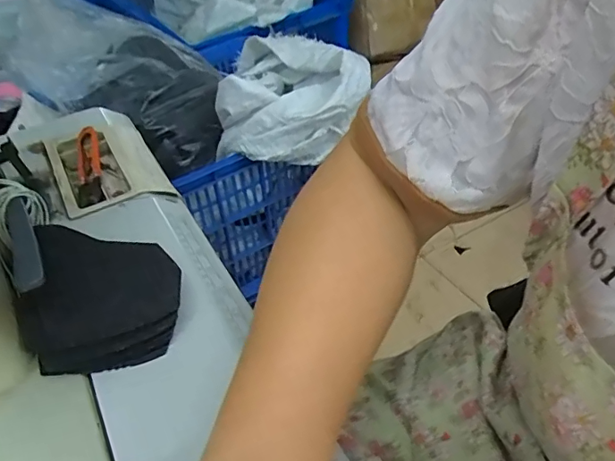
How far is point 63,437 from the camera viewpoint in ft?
0.987

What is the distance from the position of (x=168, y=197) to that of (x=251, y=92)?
0.288 m

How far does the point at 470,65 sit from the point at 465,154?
0.142ft

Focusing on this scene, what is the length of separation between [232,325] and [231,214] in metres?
0.463

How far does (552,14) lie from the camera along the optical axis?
8.84 inches

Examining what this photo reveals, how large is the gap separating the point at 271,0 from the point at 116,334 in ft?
4.142

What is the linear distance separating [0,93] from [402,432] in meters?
0.721

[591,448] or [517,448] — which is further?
[517,448]

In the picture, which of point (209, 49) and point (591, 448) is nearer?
point (591, 448)

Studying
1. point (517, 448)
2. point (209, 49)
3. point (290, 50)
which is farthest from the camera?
point (209, 49)

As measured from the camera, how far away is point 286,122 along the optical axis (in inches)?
28.66

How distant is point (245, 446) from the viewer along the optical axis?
233 mm

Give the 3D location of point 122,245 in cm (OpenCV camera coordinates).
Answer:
(-14.0, 1.1, 37.8)

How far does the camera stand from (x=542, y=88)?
0.786ft

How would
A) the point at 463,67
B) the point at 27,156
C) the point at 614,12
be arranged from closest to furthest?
the point at 614,12 → the point at 463,67 → the point at 27,156

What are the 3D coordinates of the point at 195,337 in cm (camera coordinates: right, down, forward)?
(-8.0, 7.6, 35.6)

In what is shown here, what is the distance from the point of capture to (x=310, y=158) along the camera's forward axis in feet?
2.591

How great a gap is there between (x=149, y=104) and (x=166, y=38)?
0.146 m

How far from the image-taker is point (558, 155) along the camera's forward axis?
0.253 meters

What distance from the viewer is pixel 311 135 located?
0.748 metres

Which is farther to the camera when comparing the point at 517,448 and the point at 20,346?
the point at 517,448

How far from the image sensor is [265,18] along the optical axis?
132.1 cm

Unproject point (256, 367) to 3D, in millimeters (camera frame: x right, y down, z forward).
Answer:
(-25, 68, 253)
